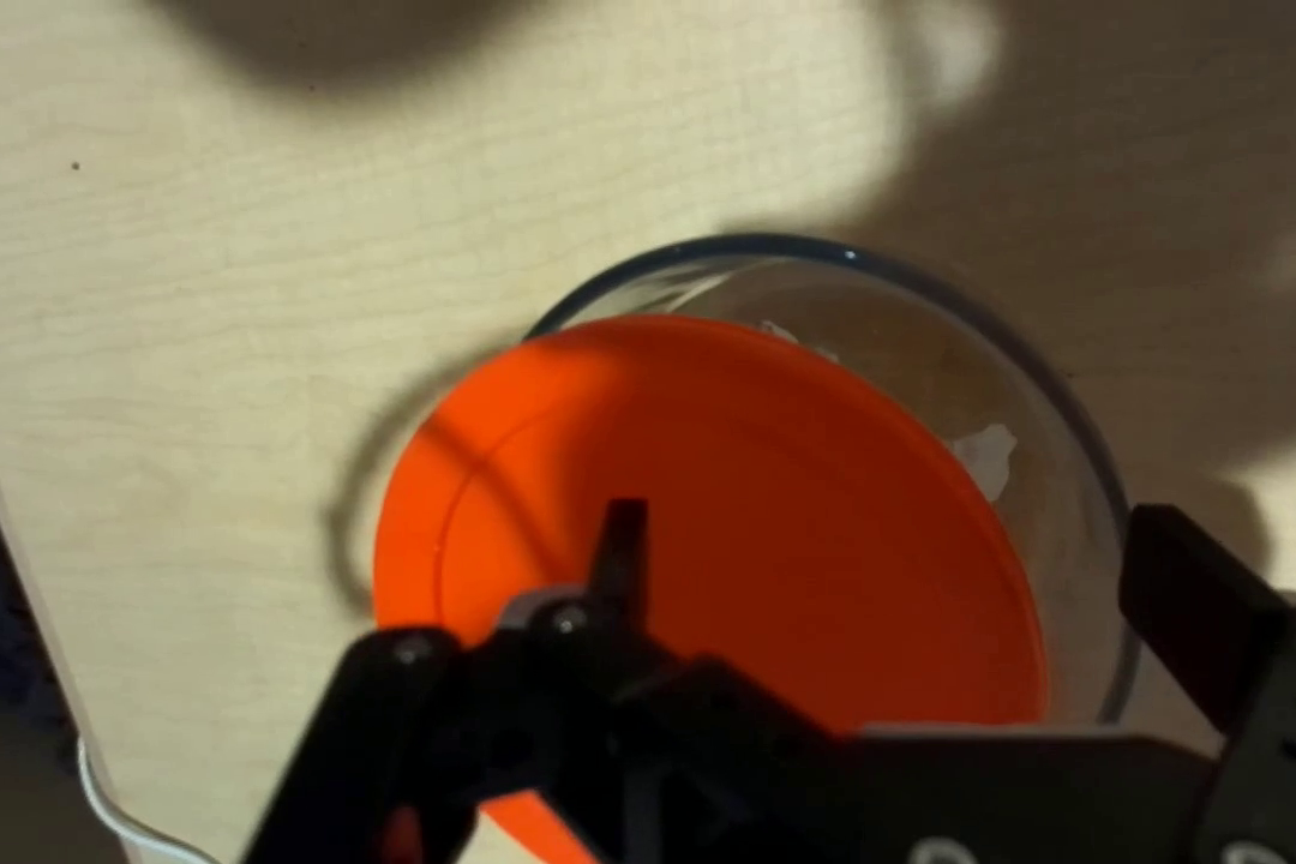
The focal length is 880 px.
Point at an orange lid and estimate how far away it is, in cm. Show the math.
Pixel: (835, 574)
Endpoints: (412, 441), (1026, 584)
Size in pixels = √((1026 - 412)² + (584 - 441)²) = 630 px
Actual size ≈ 13.1 cm
Depth = focal length × actual size / size in pixels = 880 × 13.1 / 630 = 18.3 cm
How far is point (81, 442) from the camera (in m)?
0.363
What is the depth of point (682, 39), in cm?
23.0
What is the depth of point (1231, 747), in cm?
8.5
